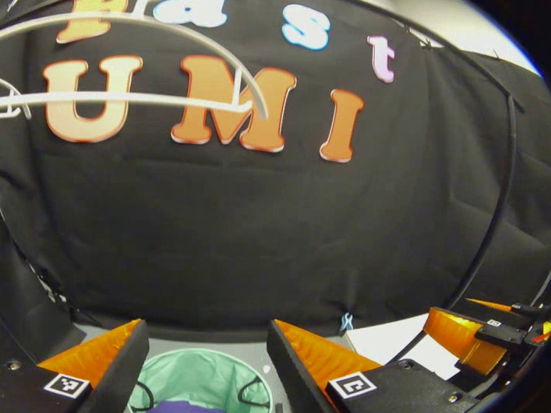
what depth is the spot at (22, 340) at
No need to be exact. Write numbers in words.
Eighteen inches.
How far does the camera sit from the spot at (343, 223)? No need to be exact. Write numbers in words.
Forty-three inches.
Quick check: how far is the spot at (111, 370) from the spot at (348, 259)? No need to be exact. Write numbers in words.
Forty-nine inches.
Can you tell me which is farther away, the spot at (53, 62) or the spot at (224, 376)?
The spot at (224, 376).
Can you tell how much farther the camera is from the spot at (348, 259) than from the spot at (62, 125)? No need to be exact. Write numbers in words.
Twenty-seven inches.
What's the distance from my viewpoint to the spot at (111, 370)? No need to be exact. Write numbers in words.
Three inches.
